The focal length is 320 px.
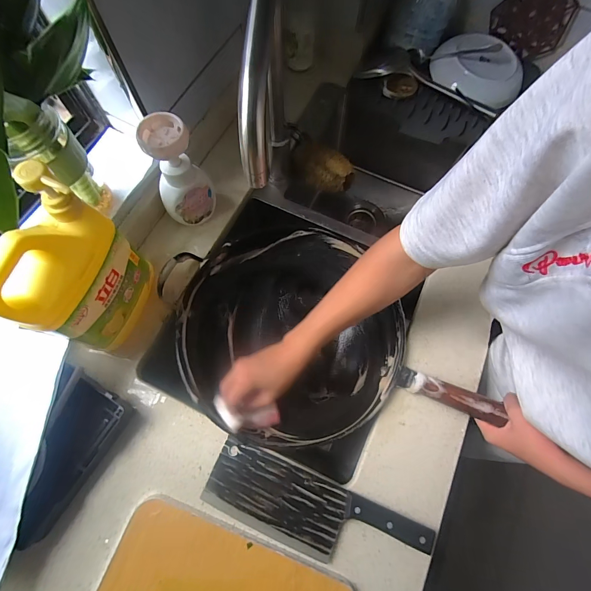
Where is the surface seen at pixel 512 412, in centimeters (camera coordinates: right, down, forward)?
(27.5, 14.8, 40.9)

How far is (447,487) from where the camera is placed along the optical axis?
443 millimetres

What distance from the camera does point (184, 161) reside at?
1.528ft

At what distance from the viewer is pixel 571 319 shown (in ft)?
0.810

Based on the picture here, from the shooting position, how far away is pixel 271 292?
62.0cm

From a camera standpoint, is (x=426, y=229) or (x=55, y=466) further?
(x=55, y=466)

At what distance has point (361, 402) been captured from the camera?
502mm

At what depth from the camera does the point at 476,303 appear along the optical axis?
1.730ft

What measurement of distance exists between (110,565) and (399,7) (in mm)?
1063

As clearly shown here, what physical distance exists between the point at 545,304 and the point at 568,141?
0.503ft

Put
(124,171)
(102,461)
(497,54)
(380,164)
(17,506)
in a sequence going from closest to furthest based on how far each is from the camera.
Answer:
(17,506) → (102,461) → (124,171) → (497,54) → (380,164)

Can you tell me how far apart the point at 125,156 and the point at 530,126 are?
567 mm

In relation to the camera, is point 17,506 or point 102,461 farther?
point 102,461

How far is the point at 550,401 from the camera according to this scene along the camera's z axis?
0.351 m

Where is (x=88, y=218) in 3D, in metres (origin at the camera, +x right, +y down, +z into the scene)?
(-0.227, -0.084, 0.355)

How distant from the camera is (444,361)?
499mm

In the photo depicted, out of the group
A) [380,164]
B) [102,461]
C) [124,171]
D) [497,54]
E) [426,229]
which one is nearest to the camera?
[426,229]

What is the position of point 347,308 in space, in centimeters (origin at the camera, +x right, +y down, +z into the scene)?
(6.4, 1.6, 40.1)

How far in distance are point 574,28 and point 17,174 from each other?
3.275ft

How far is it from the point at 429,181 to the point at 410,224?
2.319 ft

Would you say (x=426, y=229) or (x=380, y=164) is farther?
(x=380, y=164)

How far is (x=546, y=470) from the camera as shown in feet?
1.228

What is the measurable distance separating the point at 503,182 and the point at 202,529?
1.637 ft
